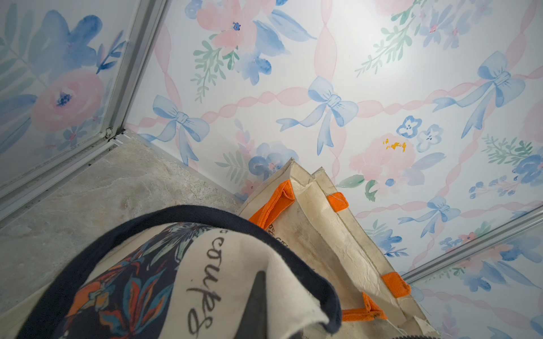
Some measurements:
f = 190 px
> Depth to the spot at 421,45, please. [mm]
418 mm.
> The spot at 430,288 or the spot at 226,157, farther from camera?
The spot at 430,288.
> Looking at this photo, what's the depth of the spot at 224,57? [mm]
418 mm.
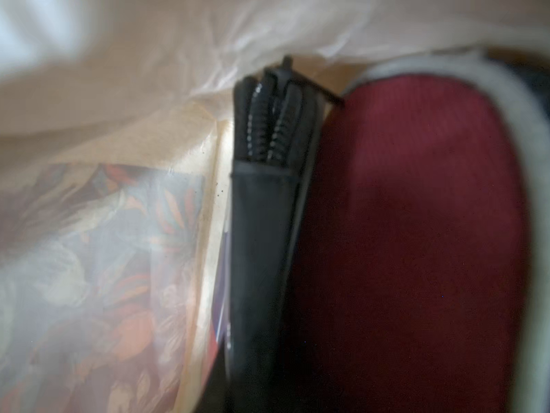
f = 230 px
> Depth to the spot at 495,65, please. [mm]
61 mm.
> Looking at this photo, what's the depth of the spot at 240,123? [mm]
67 mm.
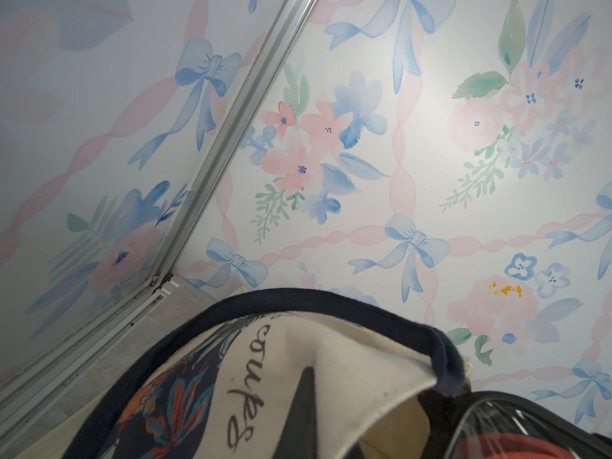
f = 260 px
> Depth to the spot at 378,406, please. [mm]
72 mm.
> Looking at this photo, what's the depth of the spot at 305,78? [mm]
450 mm.
